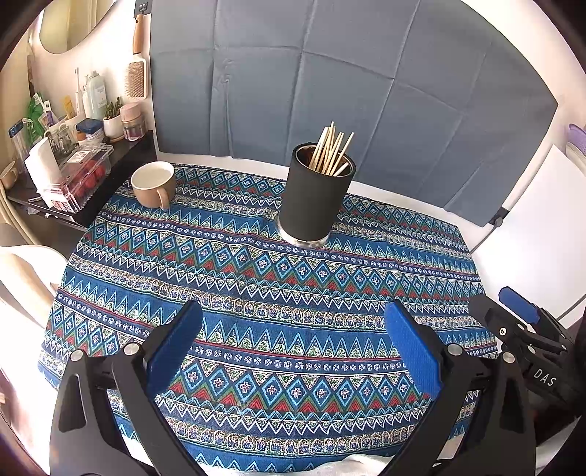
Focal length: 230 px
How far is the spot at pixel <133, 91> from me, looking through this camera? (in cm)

38.8 centimeters

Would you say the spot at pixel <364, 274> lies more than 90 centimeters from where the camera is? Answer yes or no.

no

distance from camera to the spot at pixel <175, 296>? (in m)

0.321 meters

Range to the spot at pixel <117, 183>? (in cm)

42.1 centimeters

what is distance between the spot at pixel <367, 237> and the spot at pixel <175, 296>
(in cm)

40.8 centimeters

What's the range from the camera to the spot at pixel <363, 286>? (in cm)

40.3 centimeters

